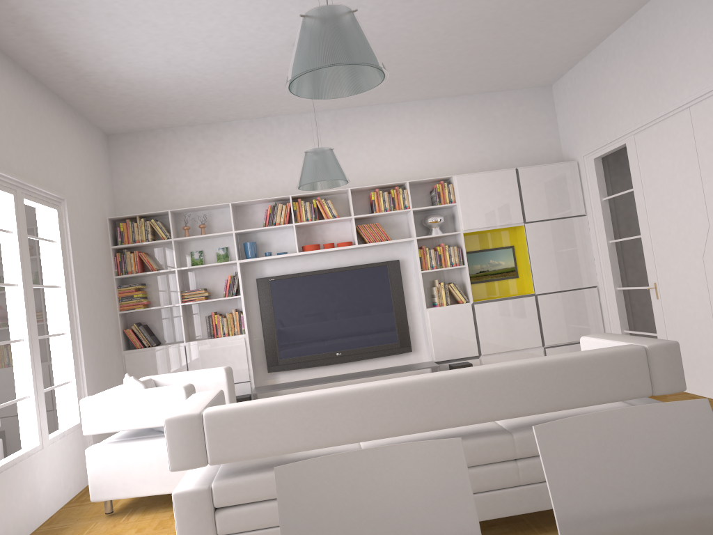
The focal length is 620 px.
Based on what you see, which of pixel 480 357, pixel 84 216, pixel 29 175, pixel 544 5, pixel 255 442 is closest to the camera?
pixel 255 442

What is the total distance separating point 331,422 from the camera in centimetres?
300

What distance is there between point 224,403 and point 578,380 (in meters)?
2.01

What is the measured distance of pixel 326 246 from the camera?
6.99 meters

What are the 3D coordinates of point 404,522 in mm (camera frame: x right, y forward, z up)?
(117, 1498, -649)

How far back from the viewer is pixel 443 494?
1.51 meters

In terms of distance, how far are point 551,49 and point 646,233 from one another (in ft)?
6.87

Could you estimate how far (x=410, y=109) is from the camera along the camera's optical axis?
746 cm

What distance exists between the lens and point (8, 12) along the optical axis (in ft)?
13.7

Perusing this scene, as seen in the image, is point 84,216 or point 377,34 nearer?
point 377,34

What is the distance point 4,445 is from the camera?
13.4 feet

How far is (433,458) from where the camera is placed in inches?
61.0

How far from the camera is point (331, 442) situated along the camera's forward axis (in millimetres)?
2995

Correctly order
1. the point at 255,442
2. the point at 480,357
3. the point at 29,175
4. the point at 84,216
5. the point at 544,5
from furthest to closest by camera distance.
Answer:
the point at 480,357 → the point at 84,216 → the point at 544,5 → the point at 29,175 → the point at 255,442

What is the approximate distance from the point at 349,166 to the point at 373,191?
1.37 ft

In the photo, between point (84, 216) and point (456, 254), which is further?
point (456, 254)

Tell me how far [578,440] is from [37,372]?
4.22m

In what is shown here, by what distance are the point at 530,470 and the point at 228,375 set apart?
2861 mm

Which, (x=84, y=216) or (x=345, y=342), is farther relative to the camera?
(x=345, y=342)

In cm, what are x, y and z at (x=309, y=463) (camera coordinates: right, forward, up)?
(-12, 154, -52)

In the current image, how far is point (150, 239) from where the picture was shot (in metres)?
6.82

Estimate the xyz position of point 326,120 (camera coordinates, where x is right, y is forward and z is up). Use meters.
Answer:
(-0.35, 7.37, 1.60)

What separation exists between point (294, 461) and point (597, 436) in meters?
1.85
